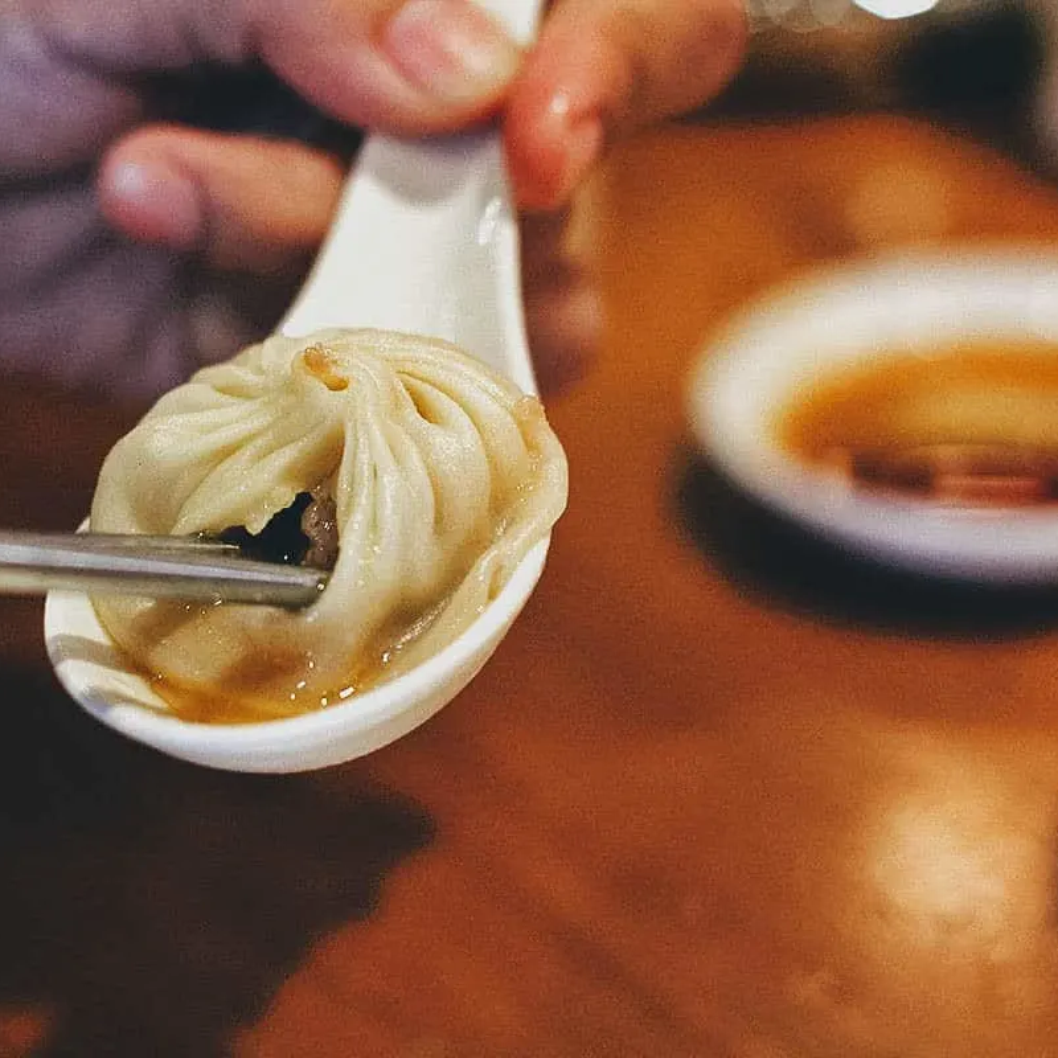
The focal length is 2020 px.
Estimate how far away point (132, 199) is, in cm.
28.4
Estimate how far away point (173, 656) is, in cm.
19.6
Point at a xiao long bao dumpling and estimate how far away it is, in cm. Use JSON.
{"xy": [328, 501], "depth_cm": 20.2}
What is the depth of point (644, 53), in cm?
27.2
